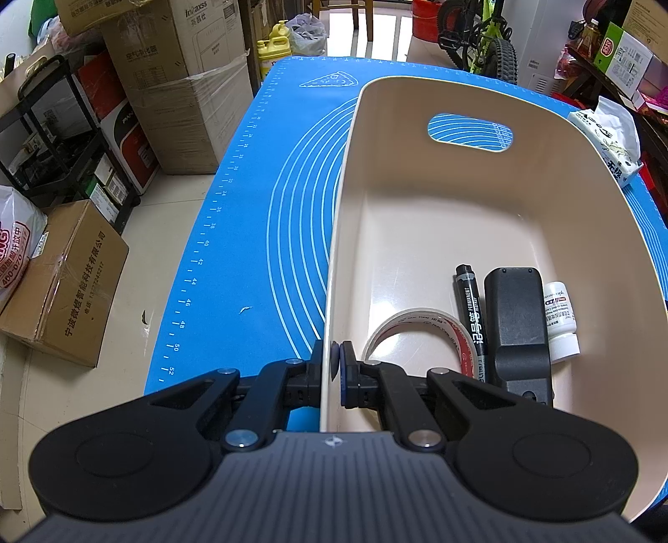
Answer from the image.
Q: How far is point [159, 354] from me, looking through this camera? (in centimetres) Answer in JSON.
A: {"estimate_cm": 21.4}
Q: How far off is point [212, 429] from point [83, 145]? (in centimetres) Answer in JSON.
A: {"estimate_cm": 95.3}
Q: What distance separates the handle cutout from the camera? (in centimetres) Answer in JSON.
A: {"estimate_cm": 34.6}
Q: Find the small white bottle and give the pixel. Answer in JSON.
A: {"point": [560, 322]}
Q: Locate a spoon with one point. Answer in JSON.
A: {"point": null}
